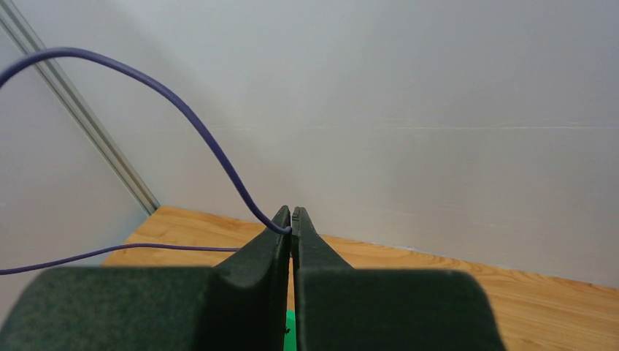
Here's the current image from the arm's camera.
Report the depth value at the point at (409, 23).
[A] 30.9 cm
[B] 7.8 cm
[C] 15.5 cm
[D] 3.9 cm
A
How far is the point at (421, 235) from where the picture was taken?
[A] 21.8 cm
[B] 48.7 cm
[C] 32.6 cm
B
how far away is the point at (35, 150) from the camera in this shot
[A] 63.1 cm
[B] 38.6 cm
A
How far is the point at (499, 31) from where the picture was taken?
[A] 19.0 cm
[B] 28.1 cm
B
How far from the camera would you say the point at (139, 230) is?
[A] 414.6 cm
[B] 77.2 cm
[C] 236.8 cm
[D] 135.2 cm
B
